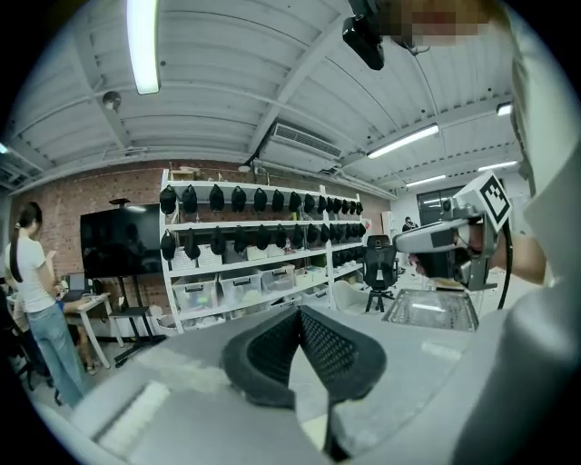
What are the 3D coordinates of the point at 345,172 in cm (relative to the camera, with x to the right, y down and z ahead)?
(129.6, -161.1, 311.4)

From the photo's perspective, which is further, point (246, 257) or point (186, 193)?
point (246, 257)

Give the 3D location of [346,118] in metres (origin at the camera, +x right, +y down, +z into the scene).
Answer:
(0.734, -1.644, 1.486)

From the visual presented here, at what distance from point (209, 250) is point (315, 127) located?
210.7cm

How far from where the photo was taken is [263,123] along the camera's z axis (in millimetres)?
1374

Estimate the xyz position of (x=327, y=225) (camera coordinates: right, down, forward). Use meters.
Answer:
(0.475, -0.152, 1.887)

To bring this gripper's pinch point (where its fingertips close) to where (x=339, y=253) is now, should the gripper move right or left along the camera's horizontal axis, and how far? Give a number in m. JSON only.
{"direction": "right", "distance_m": 0.694}

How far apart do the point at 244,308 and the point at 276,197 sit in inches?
50.71

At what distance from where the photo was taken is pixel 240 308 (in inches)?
49.13

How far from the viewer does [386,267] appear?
1.684m

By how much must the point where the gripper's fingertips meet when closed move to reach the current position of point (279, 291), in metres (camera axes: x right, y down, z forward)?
(-0.175, 0.597, 1.421)

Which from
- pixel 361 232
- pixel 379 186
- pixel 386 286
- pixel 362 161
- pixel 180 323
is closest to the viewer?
pixel 180 323

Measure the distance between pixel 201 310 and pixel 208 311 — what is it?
0.216 ft

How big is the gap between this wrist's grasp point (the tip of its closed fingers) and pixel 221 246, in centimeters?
126.2

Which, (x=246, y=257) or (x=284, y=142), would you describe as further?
(x=284, y=142)

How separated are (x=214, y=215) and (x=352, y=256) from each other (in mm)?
2168

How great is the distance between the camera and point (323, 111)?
1.380m

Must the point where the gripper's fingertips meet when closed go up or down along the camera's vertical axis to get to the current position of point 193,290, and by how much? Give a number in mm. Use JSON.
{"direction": "down", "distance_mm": 432}

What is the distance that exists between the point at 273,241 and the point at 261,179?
1.093 m

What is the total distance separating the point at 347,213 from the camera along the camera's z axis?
2.298m

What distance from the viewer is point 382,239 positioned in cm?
165.5

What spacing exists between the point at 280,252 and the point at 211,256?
2.450ft

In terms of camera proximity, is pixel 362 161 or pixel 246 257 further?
pixel 362 161

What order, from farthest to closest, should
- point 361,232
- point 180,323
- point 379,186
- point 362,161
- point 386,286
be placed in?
point 379,186 → point 362,161 → point 361,232 → point 386,286 → point 180,323

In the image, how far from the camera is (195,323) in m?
1.045

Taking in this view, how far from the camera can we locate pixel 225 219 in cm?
177.5

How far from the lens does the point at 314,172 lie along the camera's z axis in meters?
2.508
